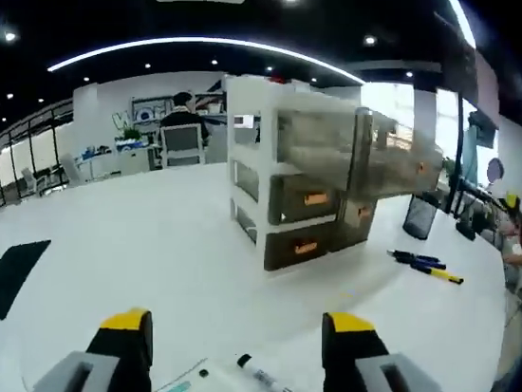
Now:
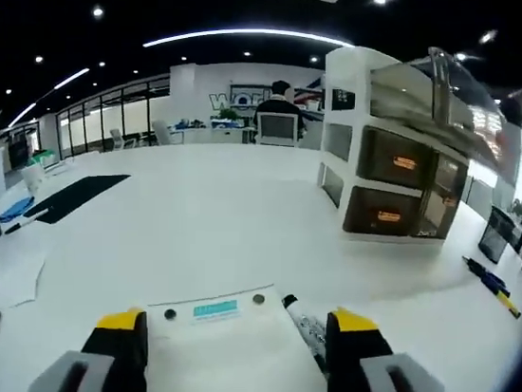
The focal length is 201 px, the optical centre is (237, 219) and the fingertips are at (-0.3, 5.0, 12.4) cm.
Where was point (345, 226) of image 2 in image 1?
[266, 268]
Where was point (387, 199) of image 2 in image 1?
[302, 233]
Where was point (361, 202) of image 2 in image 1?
[277, 245]
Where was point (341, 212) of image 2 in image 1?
[259, 253]
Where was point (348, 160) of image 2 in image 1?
[259, 204]
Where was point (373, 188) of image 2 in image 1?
[286, 230]
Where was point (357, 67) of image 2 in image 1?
[262, 104]
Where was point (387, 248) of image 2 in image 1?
[310, 272]
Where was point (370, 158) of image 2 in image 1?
[280, 205]
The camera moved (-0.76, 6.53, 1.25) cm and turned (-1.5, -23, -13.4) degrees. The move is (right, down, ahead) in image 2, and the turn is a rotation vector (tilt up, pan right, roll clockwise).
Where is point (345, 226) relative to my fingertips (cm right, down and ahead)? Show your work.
Same point in image 1: (266, 268)
Lens distortion: significant, but it mostly cancels in the depth
With the camera's turn undone = (266, 268) rotated by (1.5, 23, 13.4) degrees = (343, 285)
Disparity in y = 285 - 226 = 59 px
Pixels from centre = 285 - 219 = 66 px
Depth = (focal length × move down - pixels from centre × move ahead) / disparity = (201 × 6.53 - 66 × 1.25) / 59 = (1312.53 - 82.5) / 59 = 1230.03 / 59 = 20.8 cm
Right of the camera ≈ 12.5 cm
Down from the camera ≈ 0.7 cm
From the fingertips = (right, down, depth) - fingertips = (12.5, 0.7, 20.8) - (-0.3, 5.0, 12.4) = (12.8, -4.3, 8.4) cm
Between the fingers? no
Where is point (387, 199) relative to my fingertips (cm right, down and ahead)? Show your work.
Same point in image 1: (302, 233)
Lens distortion: too large to triangulate
Depth ≈ 18.7 cm
Right of the camera ≈ 17.7 cm
Down from the camera ≈ -2.4 cm
From the fingertips = (right, down, depth) - fingertips = (17.7, -2.4, 18.7) - (-0.3, 5.0, 12.4) = (18.0, -7.4, 6.3) cm
Between the fingers? no
